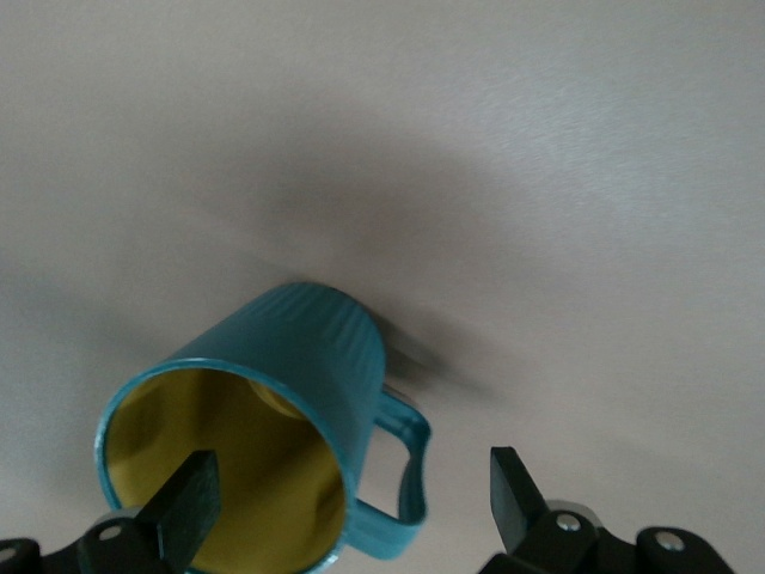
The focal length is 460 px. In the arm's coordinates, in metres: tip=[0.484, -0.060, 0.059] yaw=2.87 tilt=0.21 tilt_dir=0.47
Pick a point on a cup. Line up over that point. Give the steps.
Cup: pixel (277, 389)
Spot straight below the gripper: (355, 457)
Gap right in the image ≈ -0.017 m
Gap up in the image ≈ 0.038 m
Image right, in the arm's axes = (cos(yaw), sin(yaw)) = (cos(2.87), sin(2.87)) = (-0.963, 0.268)
Image up, in the arm's axes = (-sin(yaw), cos(yaw)) = (-0.268, -0.963)
Move = gap right * image right + gap up * image up = -0.017 * (-0.963, 0.268) + 0.038 * (-0.268, -0.963) = (0.006, -0.041) m
Target = tip + move = (0.484, -0.060) + (0.006, -0.041) = (0.490, -0.101) m
Distance to move = sqrt(0.006^2 + (-0.041)^2) = 0.041 m
Already lined up (within 0.02 m)? 0.041 >= 0.02, so no
